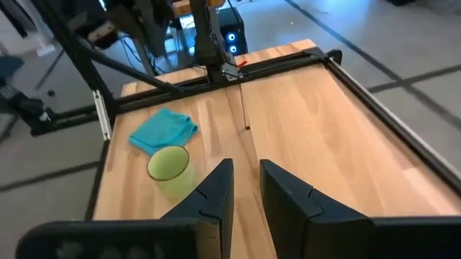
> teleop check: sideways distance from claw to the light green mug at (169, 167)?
The left/right gap between the gripper fingers and the light green mug at (169, 167) measures 5.4 inches to the left.
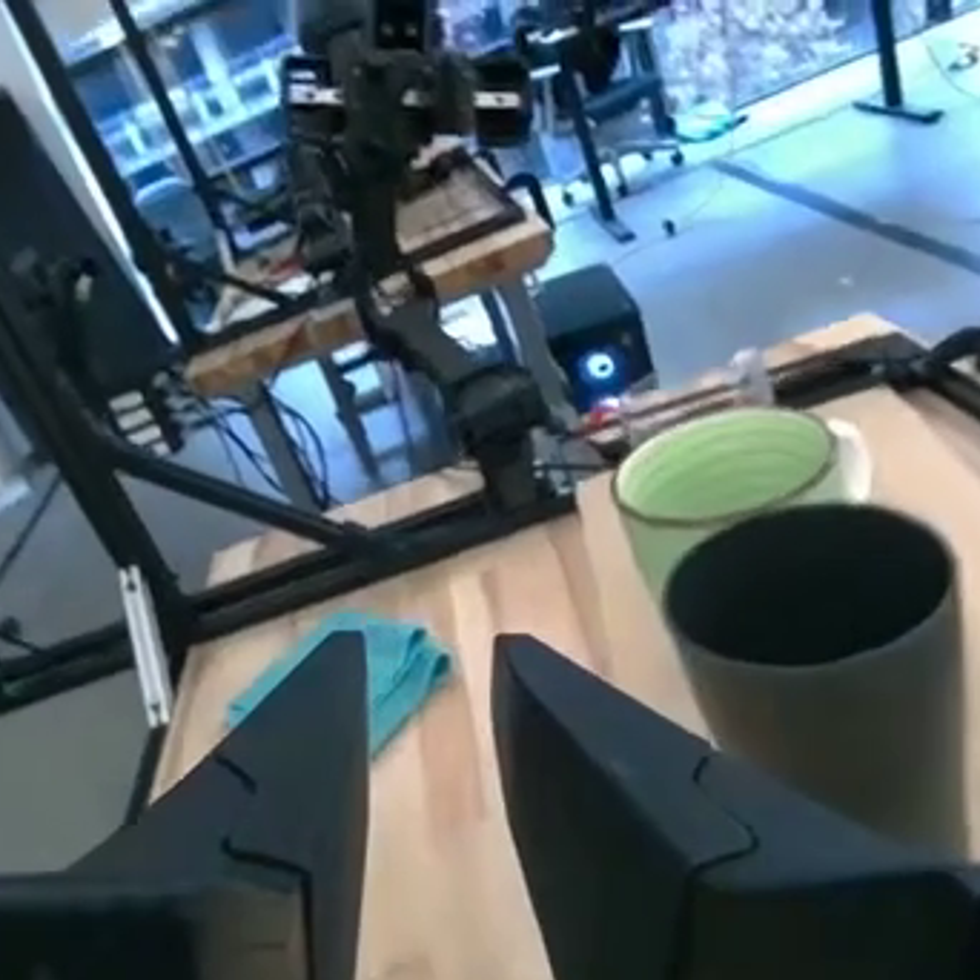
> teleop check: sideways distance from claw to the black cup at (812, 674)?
The left/right gap between the gripper fingers and the black cup at (812, 674) measures 3.9 inches to the right.
